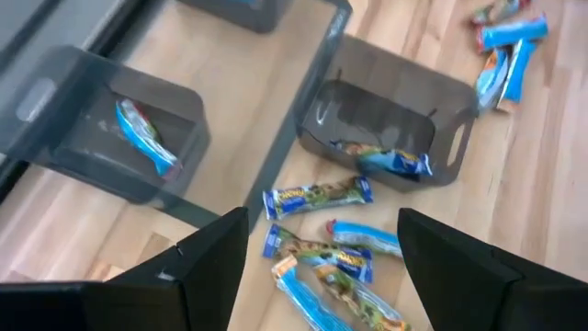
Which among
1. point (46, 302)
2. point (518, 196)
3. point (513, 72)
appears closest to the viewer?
point (46, 302)

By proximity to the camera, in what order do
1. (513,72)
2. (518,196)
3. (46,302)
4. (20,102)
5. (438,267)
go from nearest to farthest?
1. (46,302)
2. (438,267)
3. (20,102)
4. (518,196)
5. (513,72)

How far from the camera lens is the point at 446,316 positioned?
0.078 m

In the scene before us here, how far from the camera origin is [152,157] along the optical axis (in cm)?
36.2

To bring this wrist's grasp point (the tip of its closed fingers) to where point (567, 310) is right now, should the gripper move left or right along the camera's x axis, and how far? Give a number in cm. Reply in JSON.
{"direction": "right", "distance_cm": 3.3}

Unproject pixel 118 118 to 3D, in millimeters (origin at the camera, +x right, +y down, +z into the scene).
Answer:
(-224, -63, 373)

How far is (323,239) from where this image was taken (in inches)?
14.54

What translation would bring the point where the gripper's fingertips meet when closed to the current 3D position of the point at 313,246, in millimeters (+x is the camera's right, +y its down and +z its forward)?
(10, 72, 237)

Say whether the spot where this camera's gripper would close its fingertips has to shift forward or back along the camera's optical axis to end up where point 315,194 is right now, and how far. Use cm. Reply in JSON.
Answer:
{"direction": "forward", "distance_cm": 25.6}

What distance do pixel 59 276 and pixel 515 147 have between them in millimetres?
616

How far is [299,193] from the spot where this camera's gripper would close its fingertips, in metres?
0.257

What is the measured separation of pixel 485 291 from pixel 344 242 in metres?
0.294

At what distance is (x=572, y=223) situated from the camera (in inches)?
15.53

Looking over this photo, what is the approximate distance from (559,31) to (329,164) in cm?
44.9

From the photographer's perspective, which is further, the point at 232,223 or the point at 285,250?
the point at 285,250

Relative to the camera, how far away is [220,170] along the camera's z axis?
38.9cm

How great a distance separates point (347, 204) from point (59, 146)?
38.2cm

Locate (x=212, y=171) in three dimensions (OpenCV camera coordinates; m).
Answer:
(-0.110, 0.004, 0.389)

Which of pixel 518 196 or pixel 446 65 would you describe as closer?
pixel 518 196

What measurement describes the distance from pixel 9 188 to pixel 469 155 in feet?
1.980

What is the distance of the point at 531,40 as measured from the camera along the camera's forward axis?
456mm

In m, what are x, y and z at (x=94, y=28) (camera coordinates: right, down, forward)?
(-0.291, -0.200, 0.424)

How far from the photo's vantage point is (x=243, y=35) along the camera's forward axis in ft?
1.472

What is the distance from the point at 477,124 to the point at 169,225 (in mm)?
445

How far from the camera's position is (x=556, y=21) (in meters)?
0.487

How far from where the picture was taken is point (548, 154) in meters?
0.421

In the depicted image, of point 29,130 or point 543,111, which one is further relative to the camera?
point 543,111
